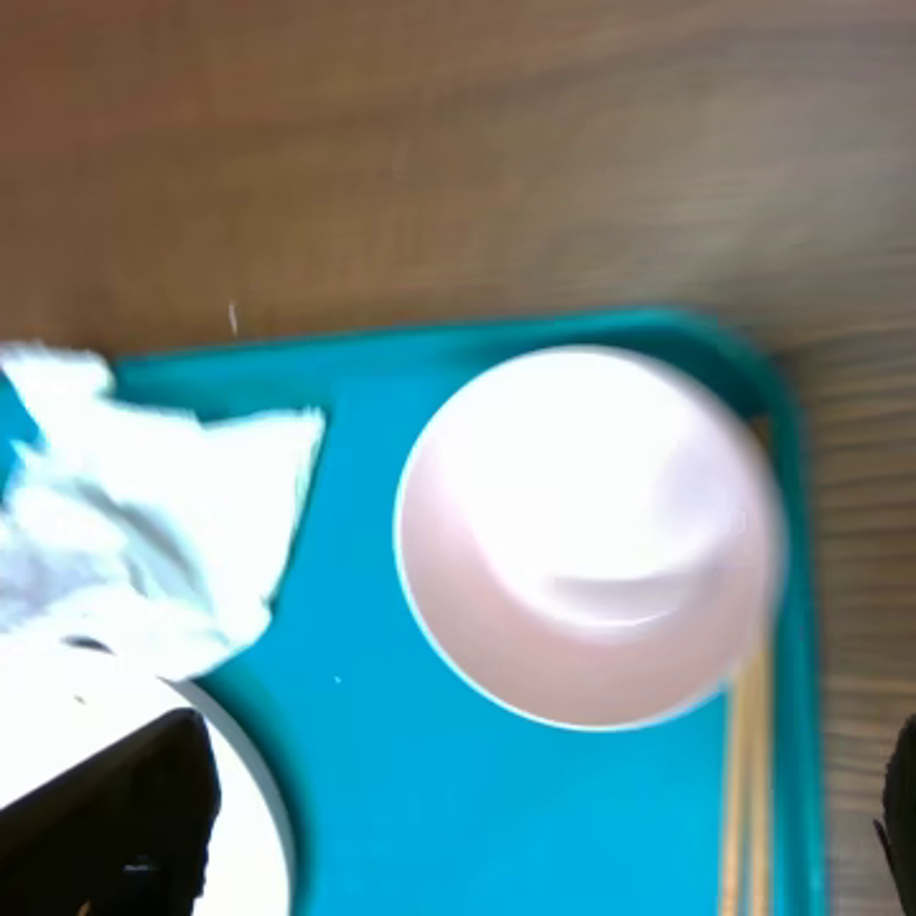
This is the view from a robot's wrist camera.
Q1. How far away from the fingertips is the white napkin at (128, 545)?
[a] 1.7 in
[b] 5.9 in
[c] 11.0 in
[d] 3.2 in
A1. c

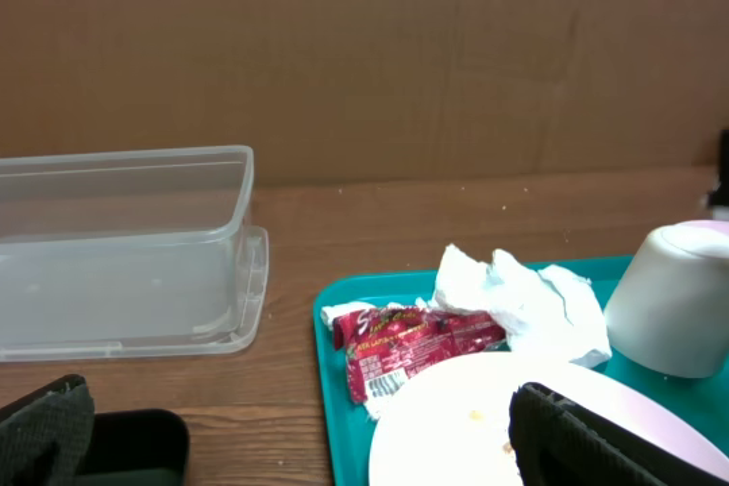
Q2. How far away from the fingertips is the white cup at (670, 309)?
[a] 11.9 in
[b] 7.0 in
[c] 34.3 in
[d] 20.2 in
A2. a

